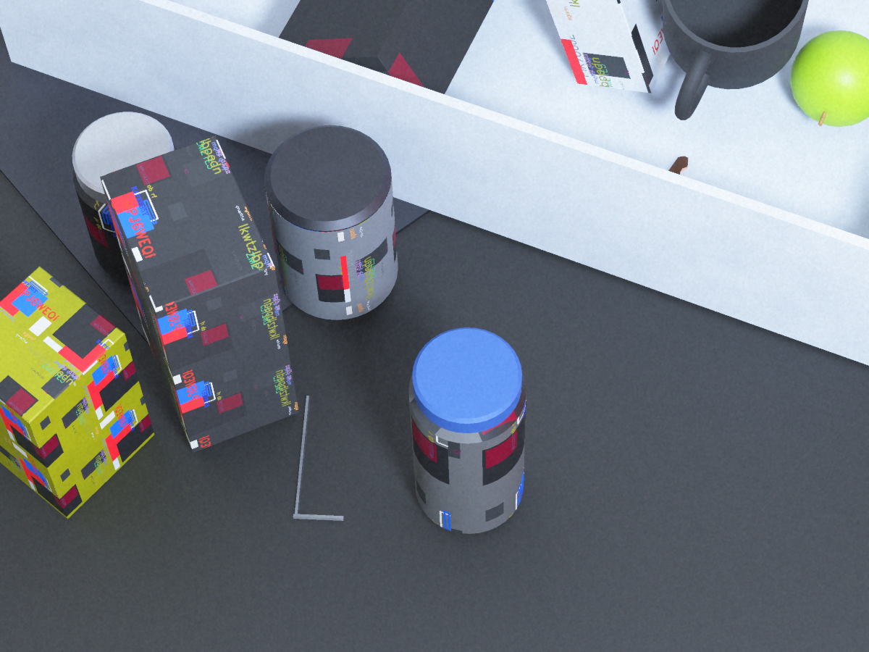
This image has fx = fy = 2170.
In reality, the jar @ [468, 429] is 2.4 inches wide.
